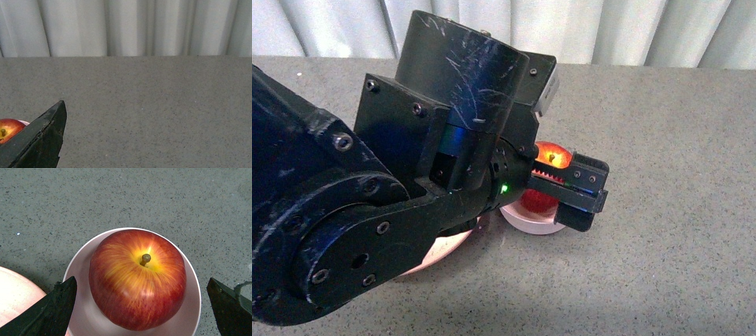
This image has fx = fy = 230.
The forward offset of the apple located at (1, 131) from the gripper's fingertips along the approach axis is sixteen centimetres.
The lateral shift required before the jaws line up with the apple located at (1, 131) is twenty-one centimetres to the left.
